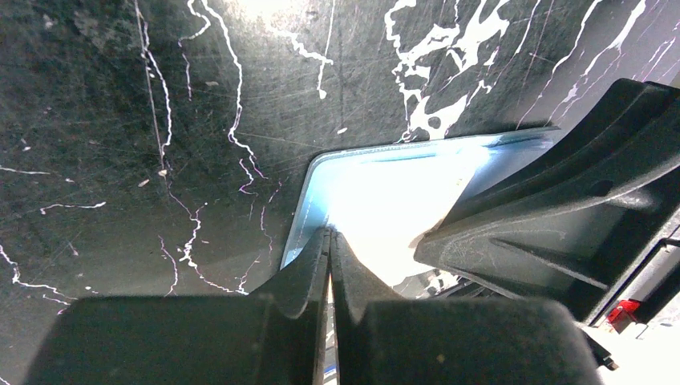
The camera is separated from the spot at (291, 122) by 10.0 centimetres.
As the crow flies, the spot at (464, 165) to the spot at (252, 108) is 11.0 centimetres.
Checking the spot at (464, 165) against the spot at (499, 24), the one with less depth is the spot at (499, 24).
The spot at (537, 168) sits 16.5 centimetres from the camera.
The straight-line distance between the spot at (329, 172) and the spot at (499, 24) is 7.4 centimetres.
The range from the camera to the spot at (252, 108) is 9.0 centimetres.
The estimated depth of the spot at (605, 119) from the camera is 15.2 centimetres.
